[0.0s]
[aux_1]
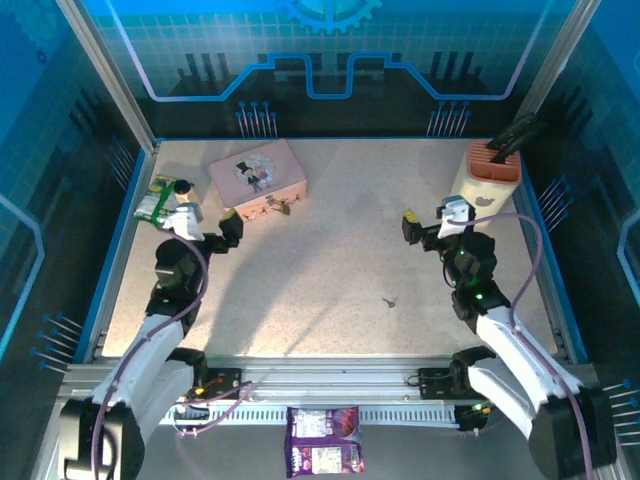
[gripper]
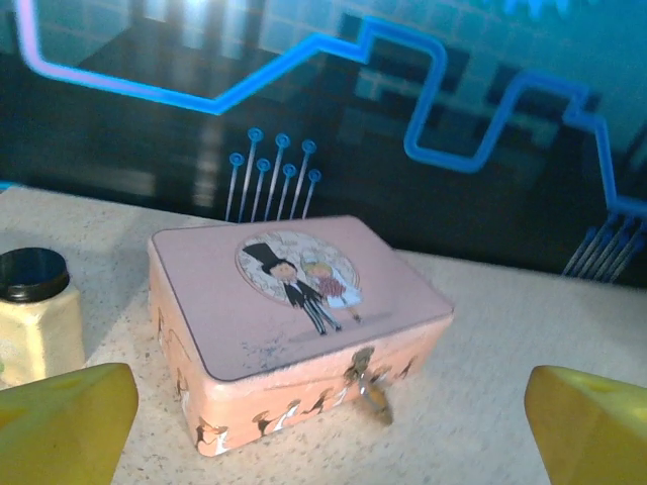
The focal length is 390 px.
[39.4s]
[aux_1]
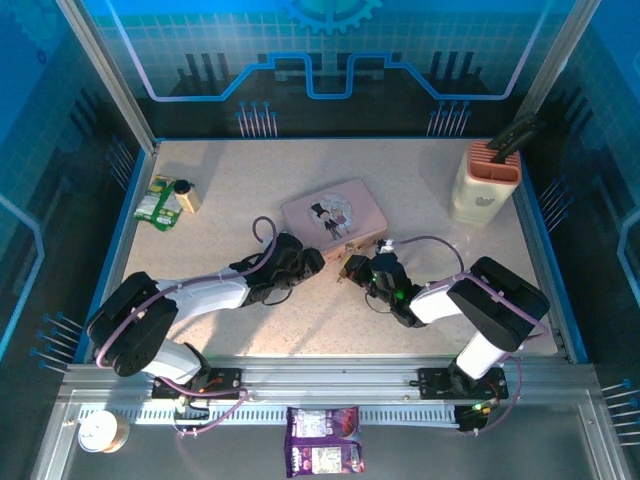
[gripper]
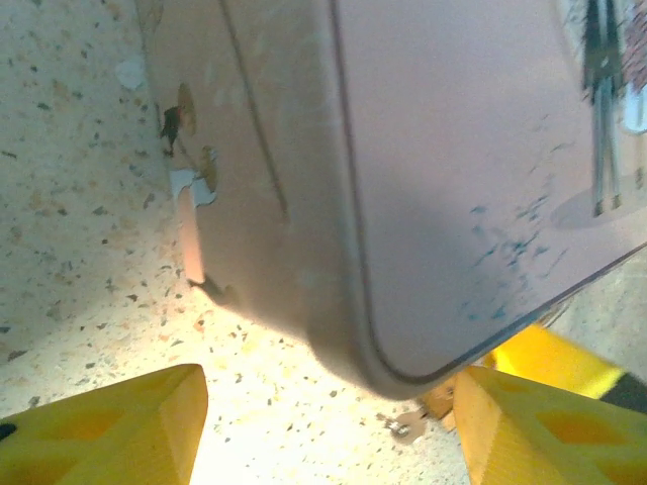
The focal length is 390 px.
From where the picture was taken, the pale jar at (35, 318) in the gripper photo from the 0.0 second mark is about 250 mm away.
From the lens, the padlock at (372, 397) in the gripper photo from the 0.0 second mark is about 341 mm away.
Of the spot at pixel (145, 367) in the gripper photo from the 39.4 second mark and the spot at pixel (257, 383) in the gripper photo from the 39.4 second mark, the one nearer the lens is the spot at pixel (145, 367) in the gripper photo from the 39.4 second mark.
